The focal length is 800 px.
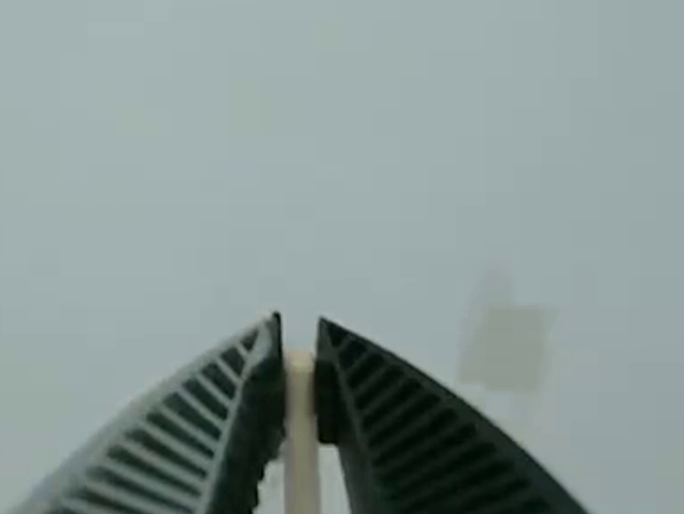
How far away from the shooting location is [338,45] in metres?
0.36

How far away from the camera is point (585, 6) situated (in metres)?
0.38

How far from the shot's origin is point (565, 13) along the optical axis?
1.242 ft

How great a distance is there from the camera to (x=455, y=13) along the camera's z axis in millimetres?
371

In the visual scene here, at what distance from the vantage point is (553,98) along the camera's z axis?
0.38 meters

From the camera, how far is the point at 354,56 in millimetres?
366

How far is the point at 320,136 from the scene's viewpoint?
1.203 ft
